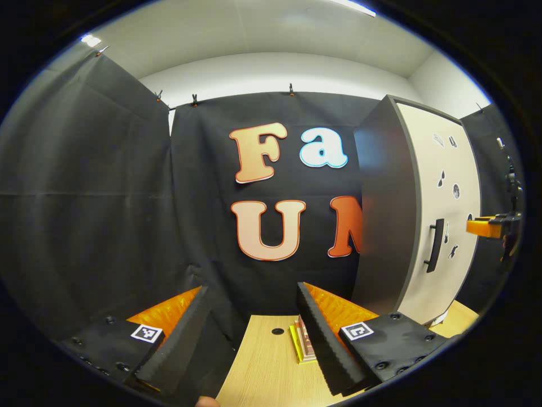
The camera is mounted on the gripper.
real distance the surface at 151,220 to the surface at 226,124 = 0.659 m
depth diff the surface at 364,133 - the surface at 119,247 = 0.161 m
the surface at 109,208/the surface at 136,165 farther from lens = the surface at 136,165
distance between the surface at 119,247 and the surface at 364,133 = 0.936 m
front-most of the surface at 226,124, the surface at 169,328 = the surface at 169,328
